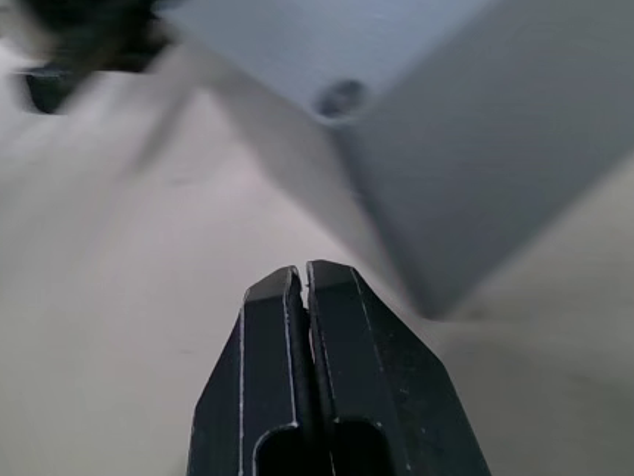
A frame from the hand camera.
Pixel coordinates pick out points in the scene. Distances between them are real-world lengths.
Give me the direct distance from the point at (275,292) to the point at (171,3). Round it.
The point at (275,292) and the point at (171,3) sit about 6 centimeters from each other.

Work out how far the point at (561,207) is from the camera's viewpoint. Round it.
Relative to the camera, the point at (561,207) sits at a depth of 12 centimeters.

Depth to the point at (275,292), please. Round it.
The image puts the point at (275,292) at a depth of 9 centimeters.

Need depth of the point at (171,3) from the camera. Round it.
From the lens, the point at (171,3) is about 11 centimeters away.

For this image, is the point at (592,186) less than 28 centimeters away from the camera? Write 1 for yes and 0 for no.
1

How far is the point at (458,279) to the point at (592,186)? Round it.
In the real scene, the point at (458,279) and the point at (592,186) are separated by 4 centimeters, point to point.

